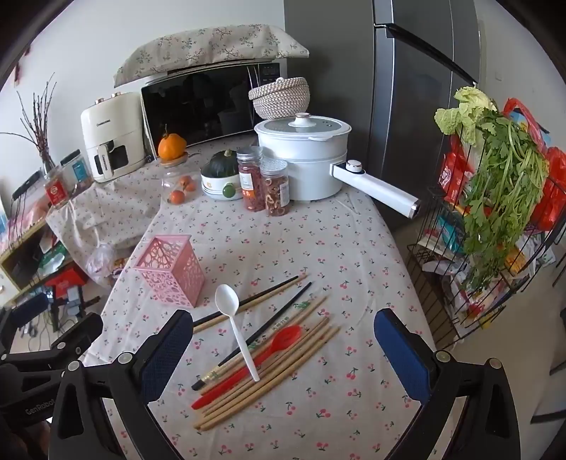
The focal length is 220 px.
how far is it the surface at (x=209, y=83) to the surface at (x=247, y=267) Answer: Straight line: 21.9 inches.
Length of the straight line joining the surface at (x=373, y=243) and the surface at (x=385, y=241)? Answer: Best guess: 1.3 inches.
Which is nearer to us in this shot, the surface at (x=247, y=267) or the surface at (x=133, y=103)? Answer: I'd say the surface at (x=247, y=267).
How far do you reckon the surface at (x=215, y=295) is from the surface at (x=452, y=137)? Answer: Looks like 20.8 inches.
